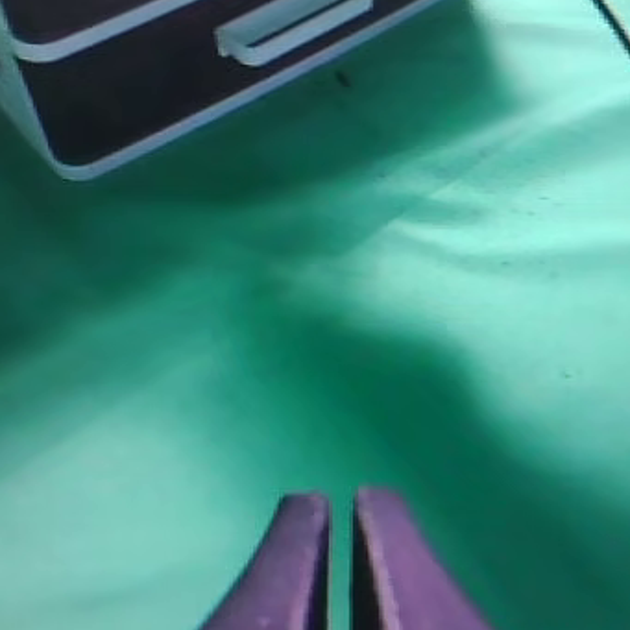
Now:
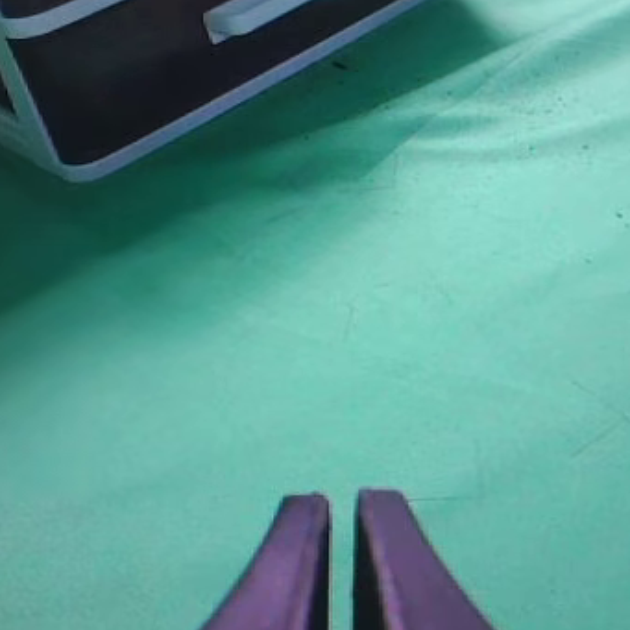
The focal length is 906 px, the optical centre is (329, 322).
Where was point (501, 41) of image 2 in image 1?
[505, 99]
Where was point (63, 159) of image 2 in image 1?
[58, 158]
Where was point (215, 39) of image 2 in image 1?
[223, 53]
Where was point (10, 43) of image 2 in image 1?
[16, 58]
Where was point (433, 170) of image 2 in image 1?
[411, 266]
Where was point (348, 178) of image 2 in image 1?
[331, 252]
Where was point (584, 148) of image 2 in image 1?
[553, 276]
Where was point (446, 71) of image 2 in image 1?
[446, 123]
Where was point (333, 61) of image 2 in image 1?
[338, 73]
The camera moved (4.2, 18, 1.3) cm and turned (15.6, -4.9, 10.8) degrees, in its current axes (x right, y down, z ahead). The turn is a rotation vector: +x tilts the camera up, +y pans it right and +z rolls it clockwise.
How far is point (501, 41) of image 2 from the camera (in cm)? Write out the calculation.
Match in image 1: (505, 99)
Lens distortion: small
With the camera's turn undone = (505, 99) rotated by (-15.6, 4.9, -10.8) degrees = (558, 311)
Disparity in y = 311 - 41 = 270 px
Pixels from centre = 311 - 322 = -11 px
Depth = (focal length * move down - pixels from centre * move ahead) / disparity = (906 * 18 - (-11) * 1.3) / 270 = (16308 - (-14.3)) / 270 = 16322.3 / 270 = 60.5 cm
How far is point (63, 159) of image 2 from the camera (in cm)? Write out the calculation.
Match in image 1: (58, 158)
Lens distortion: small
With the camera's turn undone = (58, 158) rotated by (-15.6, 4.9, -10.8) degrees = (139, 451)
Disparity in y = 451 - 159 = 292 px
Pixels from centre = 451 - 322 = 129 px
Depth = (focal length * move down - pixels from centre * move ahead) / disparity = (906 * 18 - 129 * 1.3) / 292 = (16308 - 167.7) / 292 = 16140.3 / 292 = 55.3 cm
